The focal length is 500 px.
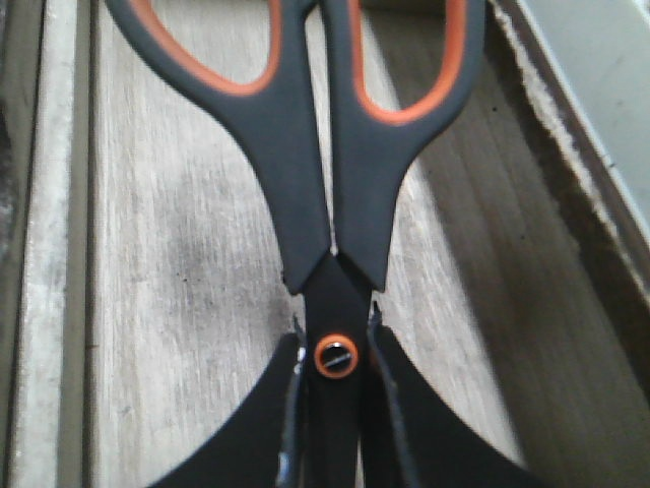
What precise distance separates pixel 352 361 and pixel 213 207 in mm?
113

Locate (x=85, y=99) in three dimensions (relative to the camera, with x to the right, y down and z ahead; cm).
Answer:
(-9.1, -5.0, 18.8)

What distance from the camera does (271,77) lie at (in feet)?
0.286

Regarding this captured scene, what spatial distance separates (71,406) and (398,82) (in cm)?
20.0

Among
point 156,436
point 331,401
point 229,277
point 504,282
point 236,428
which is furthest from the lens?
point 504,282

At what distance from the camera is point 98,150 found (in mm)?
191

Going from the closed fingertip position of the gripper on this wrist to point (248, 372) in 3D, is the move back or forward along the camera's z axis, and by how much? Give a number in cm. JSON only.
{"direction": "forward", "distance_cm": 4.8}

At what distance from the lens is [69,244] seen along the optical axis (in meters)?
0.137

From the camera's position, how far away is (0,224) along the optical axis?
12.8cm

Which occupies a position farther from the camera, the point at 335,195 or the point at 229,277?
the point at 229,277

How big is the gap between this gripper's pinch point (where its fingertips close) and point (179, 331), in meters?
0.070

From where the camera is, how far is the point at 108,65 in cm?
21.0

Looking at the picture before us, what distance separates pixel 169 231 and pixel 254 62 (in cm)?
9.9

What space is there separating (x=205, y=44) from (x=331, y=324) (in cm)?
18.2

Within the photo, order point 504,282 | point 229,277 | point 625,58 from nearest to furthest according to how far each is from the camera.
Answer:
1. point 625,58
2. point 229,277
3. point 504,282

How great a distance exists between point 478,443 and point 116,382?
121mm

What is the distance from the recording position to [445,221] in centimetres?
21.7

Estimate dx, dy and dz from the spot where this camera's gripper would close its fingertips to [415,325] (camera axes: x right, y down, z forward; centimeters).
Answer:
(3.2, 0.3, 7.2)

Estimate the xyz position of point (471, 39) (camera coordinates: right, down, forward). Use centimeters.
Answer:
(2.6, -3.5, 9.1)

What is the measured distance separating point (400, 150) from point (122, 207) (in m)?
0.128

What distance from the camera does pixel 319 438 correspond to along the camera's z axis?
0.338ft

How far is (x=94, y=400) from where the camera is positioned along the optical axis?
14.9 centimetres

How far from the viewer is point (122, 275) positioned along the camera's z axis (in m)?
0.170

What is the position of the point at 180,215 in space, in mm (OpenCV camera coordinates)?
(-56, -7, 188)

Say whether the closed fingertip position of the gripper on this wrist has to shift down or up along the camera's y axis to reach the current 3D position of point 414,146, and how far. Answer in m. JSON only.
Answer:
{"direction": "up", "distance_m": 0.047}

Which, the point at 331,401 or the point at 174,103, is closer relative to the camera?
the point at 331,401
